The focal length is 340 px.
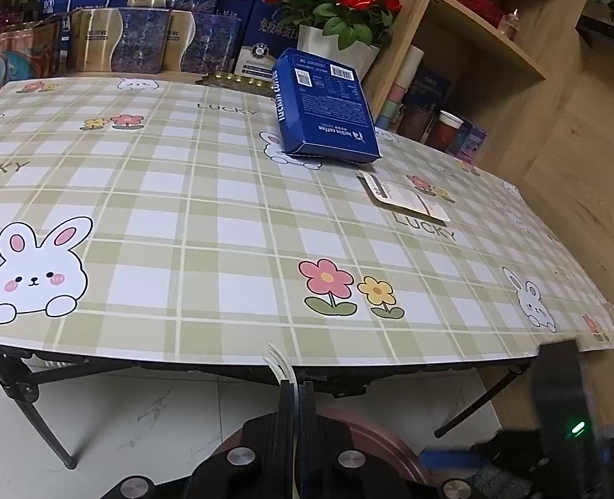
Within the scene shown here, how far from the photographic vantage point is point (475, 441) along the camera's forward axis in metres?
0.722

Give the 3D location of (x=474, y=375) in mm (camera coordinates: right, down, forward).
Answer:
(522, 367, 912)

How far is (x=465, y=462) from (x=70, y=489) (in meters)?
0.608

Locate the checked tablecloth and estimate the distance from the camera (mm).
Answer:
(185, 221), 241 mm

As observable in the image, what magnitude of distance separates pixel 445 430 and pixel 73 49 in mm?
1299

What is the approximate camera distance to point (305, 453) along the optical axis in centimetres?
7.6

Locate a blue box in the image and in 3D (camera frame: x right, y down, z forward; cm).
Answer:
(324, 109), at (2.3, -17.2, 39.6)

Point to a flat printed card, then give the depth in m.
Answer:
(408, 198), 0.384 m

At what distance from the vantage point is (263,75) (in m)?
0.842

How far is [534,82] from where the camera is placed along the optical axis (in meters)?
0.709

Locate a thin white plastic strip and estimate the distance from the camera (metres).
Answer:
[283,363], 0.154 metres

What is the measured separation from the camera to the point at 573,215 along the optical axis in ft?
2.322

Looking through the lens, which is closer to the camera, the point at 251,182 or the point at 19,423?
the point at 251,182

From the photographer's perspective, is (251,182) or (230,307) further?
(251,182)

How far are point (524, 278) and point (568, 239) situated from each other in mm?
520

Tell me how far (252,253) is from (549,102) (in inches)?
37.63

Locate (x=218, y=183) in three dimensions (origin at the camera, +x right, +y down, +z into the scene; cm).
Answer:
(-7.8, -6.0, 29.7)

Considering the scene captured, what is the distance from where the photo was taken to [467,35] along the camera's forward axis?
75.8 cm

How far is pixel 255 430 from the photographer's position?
8.4 centimetres

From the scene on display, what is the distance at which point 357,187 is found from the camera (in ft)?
1.272

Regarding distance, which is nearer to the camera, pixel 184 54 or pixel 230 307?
pixel 230 307
